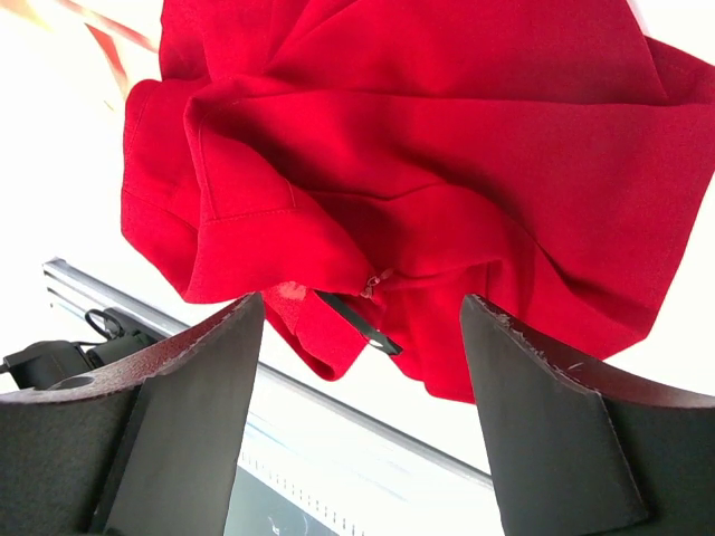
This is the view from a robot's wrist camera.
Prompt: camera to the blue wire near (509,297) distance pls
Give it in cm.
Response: No blue wire in view, so I can't say.

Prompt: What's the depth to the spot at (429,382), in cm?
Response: ~30.0 centimeters.

